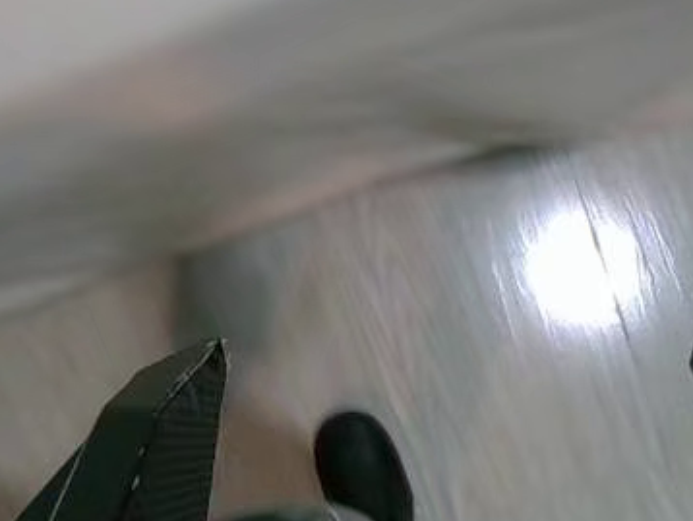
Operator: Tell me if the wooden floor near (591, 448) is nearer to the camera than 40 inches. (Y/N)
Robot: Y
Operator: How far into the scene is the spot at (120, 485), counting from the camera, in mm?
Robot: about 78 millimetres
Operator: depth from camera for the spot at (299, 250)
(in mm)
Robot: about 644 millimetres
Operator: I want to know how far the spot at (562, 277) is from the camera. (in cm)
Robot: about 61.5 centimetres
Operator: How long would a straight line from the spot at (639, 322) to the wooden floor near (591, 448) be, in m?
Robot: about 0.107 metres
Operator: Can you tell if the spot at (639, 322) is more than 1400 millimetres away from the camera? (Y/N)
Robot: N
